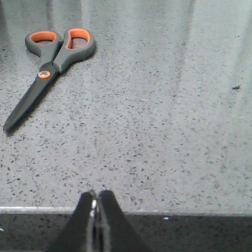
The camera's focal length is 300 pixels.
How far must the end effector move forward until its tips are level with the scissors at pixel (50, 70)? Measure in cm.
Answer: about 18.4 cm
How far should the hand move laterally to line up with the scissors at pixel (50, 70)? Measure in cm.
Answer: 4.1 cm left
